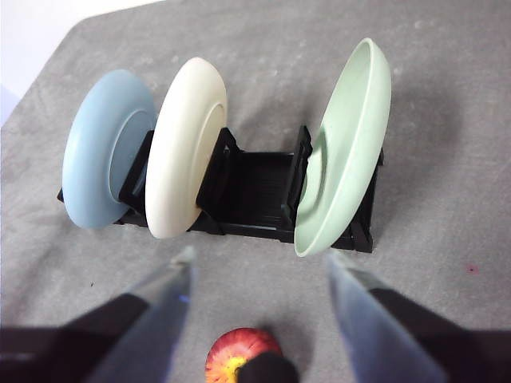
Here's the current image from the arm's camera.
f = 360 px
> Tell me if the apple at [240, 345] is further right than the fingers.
No.
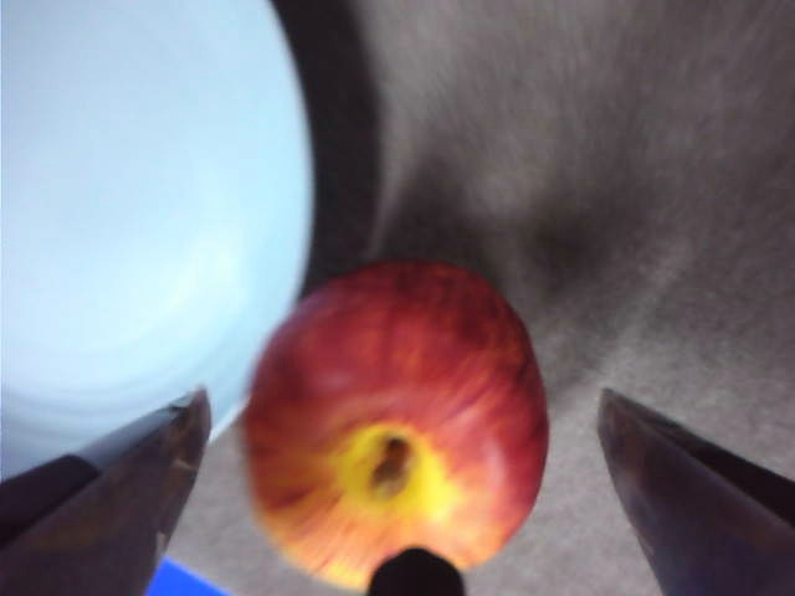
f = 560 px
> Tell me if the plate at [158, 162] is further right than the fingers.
No.
